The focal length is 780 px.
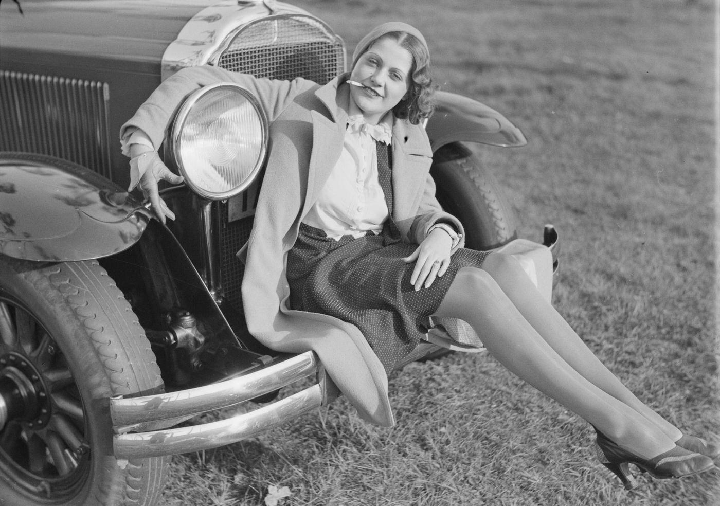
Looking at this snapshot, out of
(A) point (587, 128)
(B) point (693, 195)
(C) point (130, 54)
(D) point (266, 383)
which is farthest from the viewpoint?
(A) point (587, 128)

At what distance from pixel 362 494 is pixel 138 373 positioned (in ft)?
2.67

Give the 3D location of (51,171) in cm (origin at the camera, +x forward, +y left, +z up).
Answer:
(219, 87, 23)

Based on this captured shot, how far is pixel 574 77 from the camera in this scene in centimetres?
809

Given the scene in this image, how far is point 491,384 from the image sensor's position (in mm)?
3004

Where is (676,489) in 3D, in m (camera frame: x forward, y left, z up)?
(2.46, -1.00, -0.75)

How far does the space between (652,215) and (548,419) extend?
2495 mm

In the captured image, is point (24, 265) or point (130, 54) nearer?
point (24, 265)

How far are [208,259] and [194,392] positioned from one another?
633 mm

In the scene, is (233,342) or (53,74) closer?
(233,342)

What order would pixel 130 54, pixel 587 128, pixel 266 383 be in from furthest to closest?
pixel 587 128, pixel 130 54, pixel 266 383

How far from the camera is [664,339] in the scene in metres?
3.37

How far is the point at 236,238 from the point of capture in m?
2.57

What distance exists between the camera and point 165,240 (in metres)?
2.31

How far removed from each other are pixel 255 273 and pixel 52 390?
2.18ft

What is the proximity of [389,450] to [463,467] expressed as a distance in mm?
251

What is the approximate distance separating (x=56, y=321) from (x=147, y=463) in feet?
1.47

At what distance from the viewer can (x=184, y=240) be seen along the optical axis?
2479 millimetres

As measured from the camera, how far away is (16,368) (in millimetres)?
2258

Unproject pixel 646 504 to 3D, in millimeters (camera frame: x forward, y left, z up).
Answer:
(2393, -883, -773)

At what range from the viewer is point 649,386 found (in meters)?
3.01

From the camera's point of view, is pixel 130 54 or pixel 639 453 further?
pixel 130 54

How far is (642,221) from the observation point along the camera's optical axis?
4.73 m
